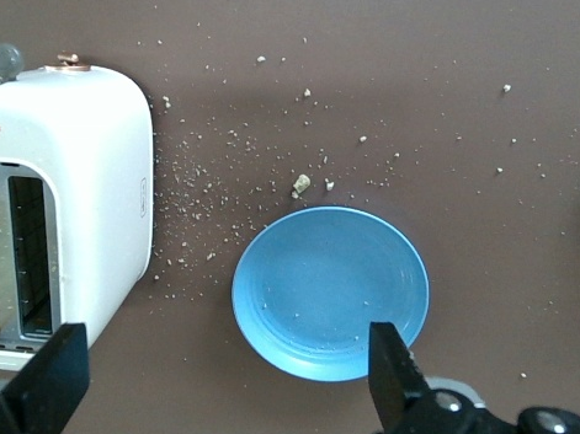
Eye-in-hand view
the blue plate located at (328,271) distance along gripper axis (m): 0.324
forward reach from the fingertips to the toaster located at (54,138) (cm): 15.6
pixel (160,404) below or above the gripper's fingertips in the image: below
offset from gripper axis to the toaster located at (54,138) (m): 0.126 left, 0.058 up
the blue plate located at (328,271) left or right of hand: right
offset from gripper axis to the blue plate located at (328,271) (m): 0.080 right, 0.090 down
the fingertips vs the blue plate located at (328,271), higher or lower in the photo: lower
